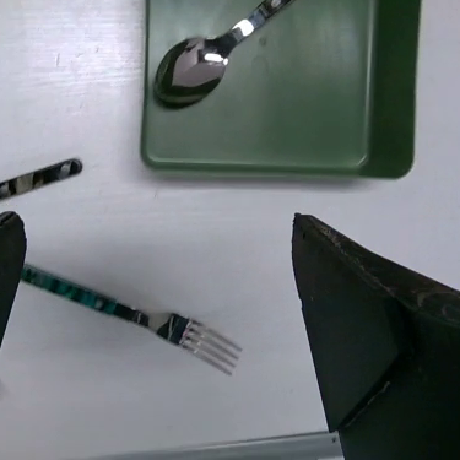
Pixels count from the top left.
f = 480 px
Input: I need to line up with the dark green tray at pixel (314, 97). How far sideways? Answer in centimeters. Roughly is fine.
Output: Right: 11 centimeters
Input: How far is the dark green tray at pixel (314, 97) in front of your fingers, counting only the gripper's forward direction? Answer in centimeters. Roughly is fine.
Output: About 20 centimeters
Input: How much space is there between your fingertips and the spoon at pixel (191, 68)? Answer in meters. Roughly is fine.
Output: About 0.20 meters
